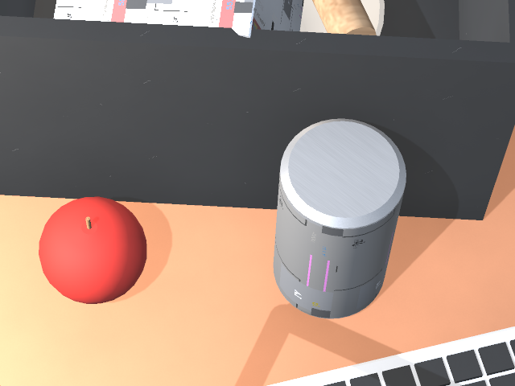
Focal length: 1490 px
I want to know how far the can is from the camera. The depth is 75.9 centimetres.
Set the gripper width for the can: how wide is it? My estimate is 6.4 centimetres.
